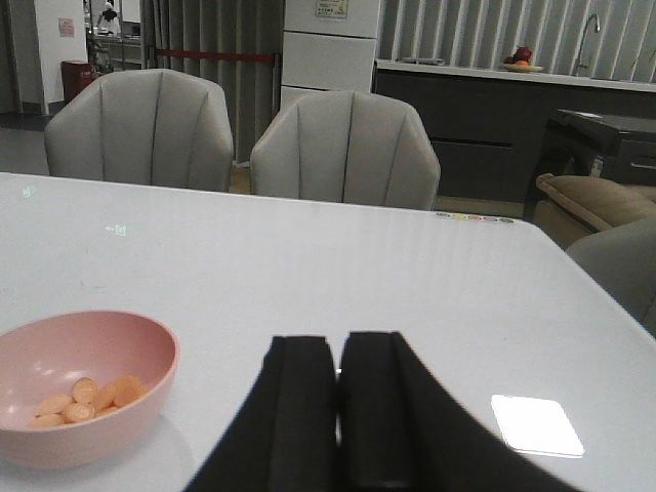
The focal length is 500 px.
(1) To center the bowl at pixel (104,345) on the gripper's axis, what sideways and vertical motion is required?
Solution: Move the gripper 17.3 cm to the left and 14.4 cm down.
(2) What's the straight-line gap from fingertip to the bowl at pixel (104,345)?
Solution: The bowl at pixel (104,345) is 32.4 cm away.
